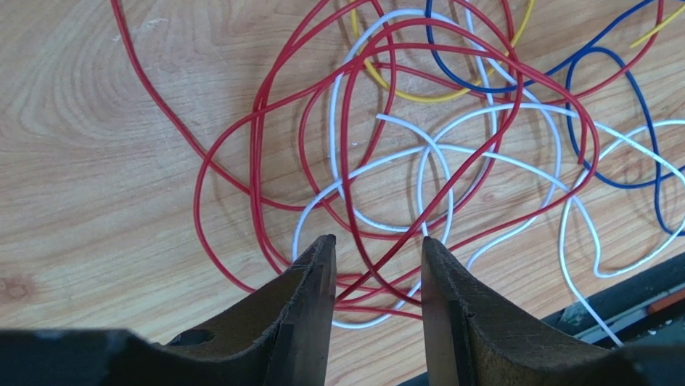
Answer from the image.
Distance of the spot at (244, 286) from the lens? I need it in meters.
Roughly 0.193 meters.

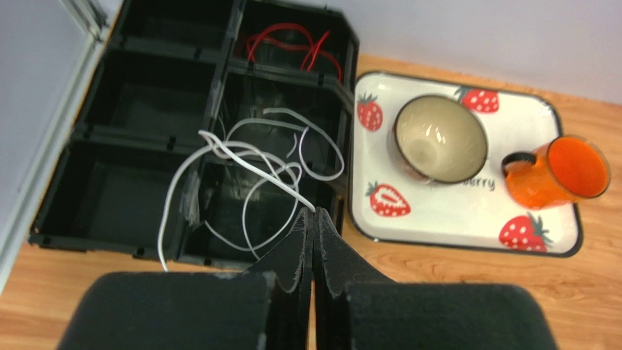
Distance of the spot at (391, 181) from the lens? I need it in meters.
Roughly 0.454 meters.

